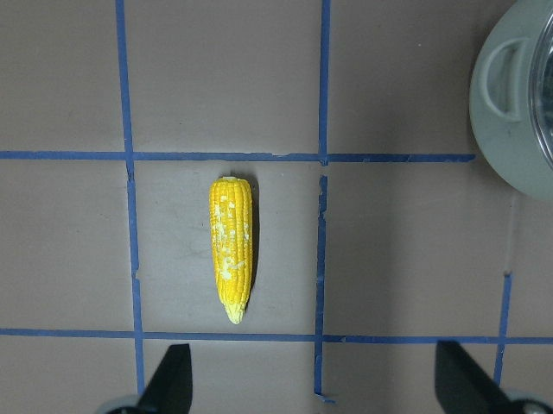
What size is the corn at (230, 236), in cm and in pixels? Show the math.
Actual span ≈ 18.6 cm
Edges: (230, 177), (232, 322)
Apparent span = sqrt((232 - 230)^2 + (322 - 177)^2) = 145 px
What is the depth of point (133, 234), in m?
0.514
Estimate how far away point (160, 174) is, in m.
0.500
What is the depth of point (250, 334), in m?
0.535
